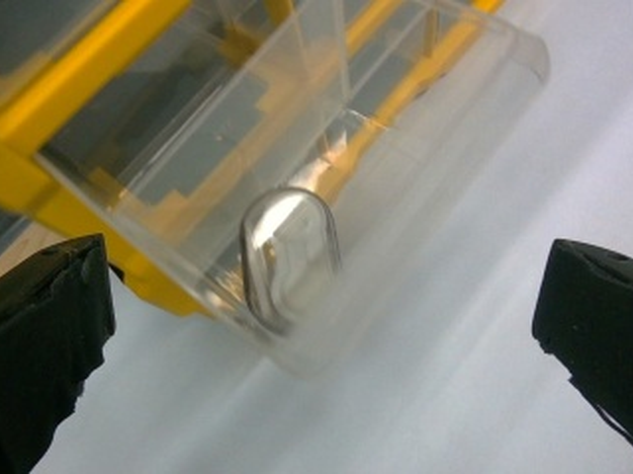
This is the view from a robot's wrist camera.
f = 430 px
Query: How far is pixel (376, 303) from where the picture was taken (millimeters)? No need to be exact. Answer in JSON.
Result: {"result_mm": 295}
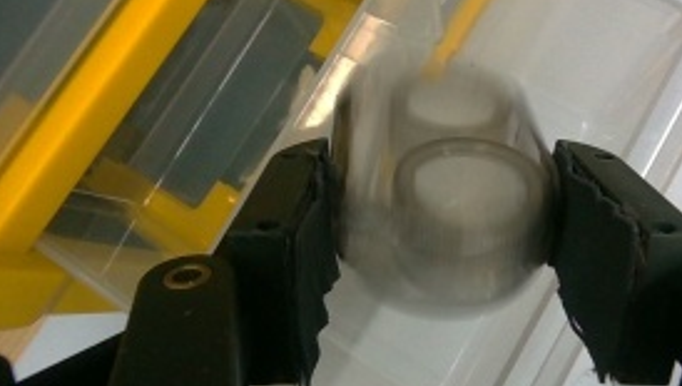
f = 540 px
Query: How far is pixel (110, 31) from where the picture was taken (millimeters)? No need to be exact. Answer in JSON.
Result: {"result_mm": 115}
